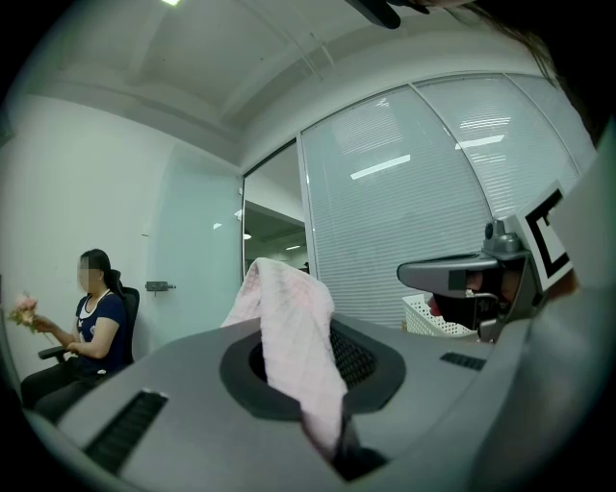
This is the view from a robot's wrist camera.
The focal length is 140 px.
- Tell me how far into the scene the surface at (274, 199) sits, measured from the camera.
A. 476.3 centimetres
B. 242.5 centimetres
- B.
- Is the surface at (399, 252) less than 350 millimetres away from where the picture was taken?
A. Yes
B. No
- B.
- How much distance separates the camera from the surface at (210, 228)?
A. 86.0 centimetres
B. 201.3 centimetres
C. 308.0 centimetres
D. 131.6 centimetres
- D.
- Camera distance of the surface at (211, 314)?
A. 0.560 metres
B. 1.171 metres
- B.
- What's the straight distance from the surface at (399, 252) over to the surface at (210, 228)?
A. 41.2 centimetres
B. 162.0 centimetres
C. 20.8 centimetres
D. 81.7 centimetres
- B.
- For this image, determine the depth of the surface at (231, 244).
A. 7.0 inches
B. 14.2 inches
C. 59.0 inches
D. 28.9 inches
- C.
